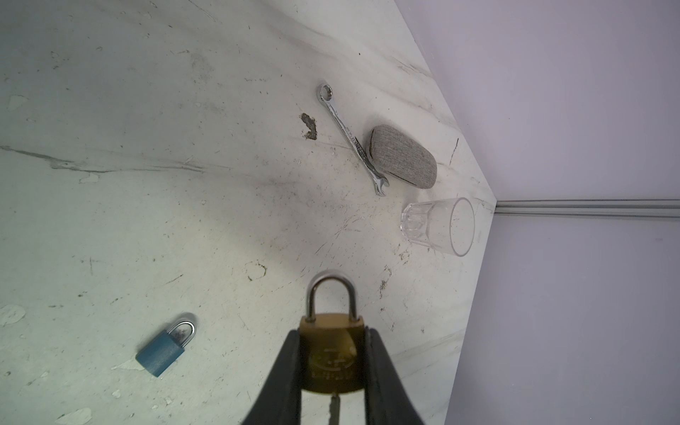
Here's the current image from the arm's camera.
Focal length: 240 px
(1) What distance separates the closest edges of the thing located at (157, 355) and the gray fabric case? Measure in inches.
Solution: around 10 inches
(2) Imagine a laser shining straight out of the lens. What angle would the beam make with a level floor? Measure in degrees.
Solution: around 50°
